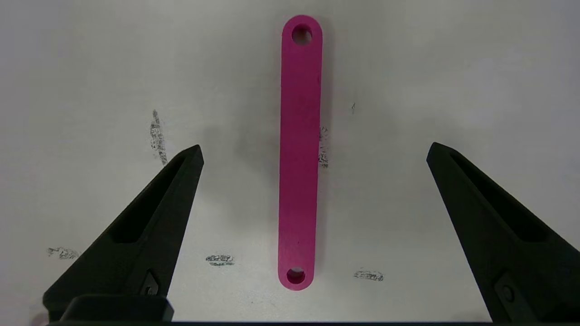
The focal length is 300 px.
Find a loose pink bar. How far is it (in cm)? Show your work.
Pixel: (298, 150)
Edge pixels: (280, 152), (319, 153)
Span in pixels = sqrt((319 - 280)**2 + (153 - 152)**2) = 39 px
Physical span ~ 1.8 cm
Distance from the camera = focal length * physical span / span in pixels = 300 * 1.8 / 39 = 13.8 cm
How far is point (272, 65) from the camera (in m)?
0.137
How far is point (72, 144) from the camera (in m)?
0.144
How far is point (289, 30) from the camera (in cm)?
12.7
